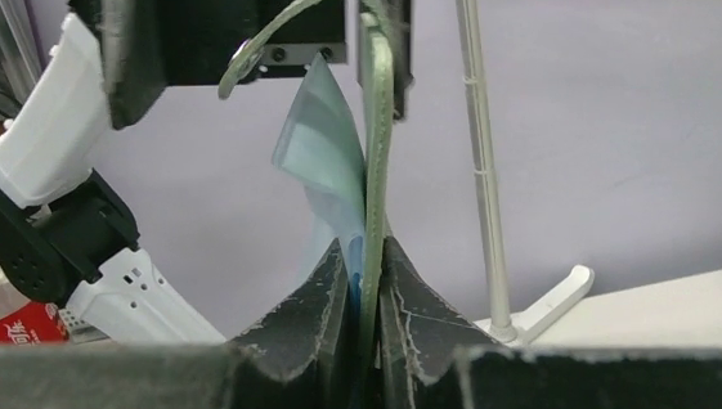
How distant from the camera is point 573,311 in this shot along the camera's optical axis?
2.464 ft

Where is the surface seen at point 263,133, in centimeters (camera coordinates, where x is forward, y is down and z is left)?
(71.2, -9.2, 12.5)

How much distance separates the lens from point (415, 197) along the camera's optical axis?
757mm

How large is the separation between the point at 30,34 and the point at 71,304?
376 mm

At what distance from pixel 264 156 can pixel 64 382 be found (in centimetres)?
70.4

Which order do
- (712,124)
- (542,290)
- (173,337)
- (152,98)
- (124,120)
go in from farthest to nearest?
(542,290) > (712,124) > (173,337) > (152,98) > (124,120)

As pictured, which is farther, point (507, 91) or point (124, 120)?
point (507, 91)

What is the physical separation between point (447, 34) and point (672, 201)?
397 millimetres

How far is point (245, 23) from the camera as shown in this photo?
0.710ft

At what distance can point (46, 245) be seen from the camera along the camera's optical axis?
0.43 metres

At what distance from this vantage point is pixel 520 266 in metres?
0.80

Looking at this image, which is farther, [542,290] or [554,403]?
[542,290]

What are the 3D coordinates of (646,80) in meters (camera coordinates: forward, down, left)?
(0.693, -0.158, -0.364)

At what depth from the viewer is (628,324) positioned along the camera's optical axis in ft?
2.31

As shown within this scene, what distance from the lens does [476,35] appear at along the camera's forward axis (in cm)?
53.6

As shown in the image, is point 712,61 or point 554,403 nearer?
point 554,403

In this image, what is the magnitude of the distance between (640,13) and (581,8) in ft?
0.24

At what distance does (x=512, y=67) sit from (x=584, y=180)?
19.1 cm

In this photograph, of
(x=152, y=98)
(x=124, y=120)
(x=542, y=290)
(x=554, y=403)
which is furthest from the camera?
(x=542, y=290)

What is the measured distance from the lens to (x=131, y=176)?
0.73 m

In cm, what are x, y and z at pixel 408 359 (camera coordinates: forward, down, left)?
(7.2, 2.0, -0.6)

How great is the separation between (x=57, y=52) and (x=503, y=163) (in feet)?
1.79

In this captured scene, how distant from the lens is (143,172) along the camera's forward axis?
733 millimetres
